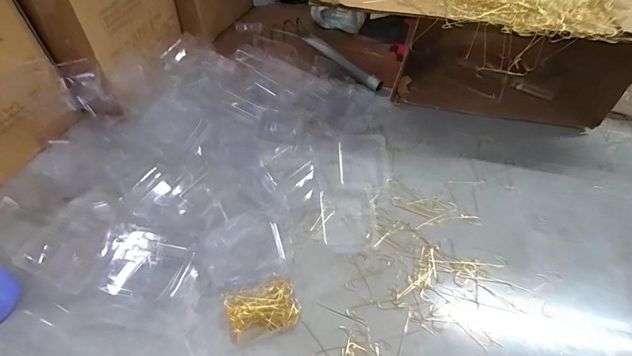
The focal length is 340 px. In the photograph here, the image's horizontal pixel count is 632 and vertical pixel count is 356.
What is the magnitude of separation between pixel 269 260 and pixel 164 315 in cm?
12.4

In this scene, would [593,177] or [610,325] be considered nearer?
[610,325]

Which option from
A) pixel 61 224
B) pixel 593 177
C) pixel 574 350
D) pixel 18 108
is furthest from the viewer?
pixel 593 177

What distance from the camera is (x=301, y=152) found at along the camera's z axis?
518mm

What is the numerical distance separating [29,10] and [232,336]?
49.7 cm

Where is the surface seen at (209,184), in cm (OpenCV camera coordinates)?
(-14.6, 0.9, 45.9)

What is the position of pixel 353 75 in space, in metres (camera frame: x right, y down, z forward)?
(0.075, -0.208, 0.679)

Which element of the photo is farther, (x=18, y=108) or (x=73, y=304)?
(x=18, y=108)

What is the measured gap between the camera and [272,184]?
479 millimetres

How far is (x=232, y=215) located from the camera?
0.439m

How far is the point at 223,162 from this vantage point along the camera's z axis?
491 mm

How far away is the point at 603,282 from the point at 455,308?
0.632 ft

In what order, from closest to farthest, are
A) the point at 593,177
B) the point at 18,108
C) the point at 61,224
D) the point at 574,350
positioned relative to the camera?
the point at 574,350 < the point at 61,224 < the point at 18,108 < the point at 593,177

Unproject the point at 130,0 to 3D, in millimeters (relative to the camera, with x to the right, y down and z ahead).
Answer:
(-314, -300, 568)

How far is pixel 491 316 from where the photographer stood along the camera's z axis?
369mm

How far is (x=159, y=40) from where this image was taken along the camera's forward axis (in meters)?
0.657

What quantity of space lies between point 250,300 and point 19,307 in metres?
0.242

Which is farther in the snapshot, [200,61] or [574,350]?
[200,61]

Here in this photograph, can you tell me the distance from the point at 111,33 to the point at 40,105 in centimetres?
15.4

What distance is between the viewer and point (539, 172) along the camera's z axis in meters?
0.527

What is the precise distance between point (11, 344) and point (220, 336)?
0.205 m

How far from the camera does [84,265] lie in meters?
0.374

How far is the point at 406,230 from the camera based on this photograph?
1.435 ft
